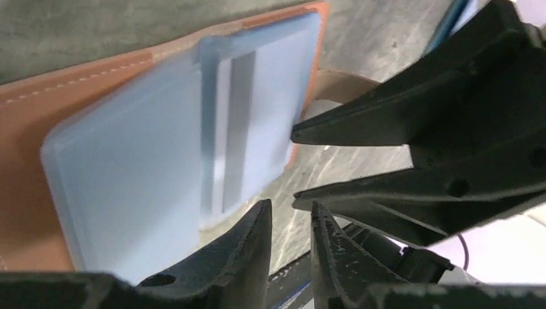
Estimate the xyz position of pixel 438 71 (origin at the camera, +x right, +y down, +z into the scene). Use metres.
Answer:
(0.078, -0.039, 0.176)

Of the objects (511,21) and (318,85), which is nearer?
(511,21)

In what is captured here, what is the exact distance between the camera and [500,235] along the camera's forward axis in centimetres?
72.4

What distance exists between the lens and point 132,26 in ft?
0.39

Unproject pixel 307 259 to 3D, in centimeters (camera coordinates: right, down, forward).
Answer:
(3.9, 11.6, 42.3)

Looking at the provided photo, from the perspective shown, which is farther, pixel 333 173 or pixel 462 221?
pixel 333 173

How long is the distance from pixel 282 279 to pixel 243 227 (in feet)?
0.98

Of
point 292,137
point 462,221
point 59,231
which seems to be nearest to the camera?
point 59,231

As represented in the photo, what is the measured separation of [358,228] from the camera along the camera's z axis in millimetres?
550

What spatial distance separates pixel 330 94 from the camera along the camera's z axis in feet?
0.78

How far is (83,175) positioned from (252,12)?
88mm

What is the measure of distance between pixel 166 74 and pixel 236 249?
64 millimetres

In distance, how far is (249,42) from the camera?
0.486 feet

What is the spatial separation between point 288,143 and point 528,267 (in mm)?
725

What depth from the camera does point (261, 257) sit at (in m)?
0.12

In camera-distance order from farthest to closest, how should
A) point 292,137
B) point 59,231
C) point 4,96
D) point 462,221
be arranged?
point 292,137 → point 462,221 → point 59,231 → point 4,96

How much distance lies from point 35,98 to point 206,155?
0.220ft

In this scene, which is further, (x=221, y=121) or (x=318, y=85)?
(x=318, y=85)

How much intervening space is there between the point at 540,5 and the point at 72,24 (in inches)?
31.69

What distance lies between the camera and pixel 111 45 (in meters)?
0.12

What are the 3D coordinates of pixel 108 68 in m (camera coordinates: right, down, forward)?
(-0.047, -0.025, 0.117)

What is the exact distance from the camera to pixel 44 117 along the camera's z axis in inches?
4.26

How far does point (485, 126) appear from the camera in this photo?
0.18m
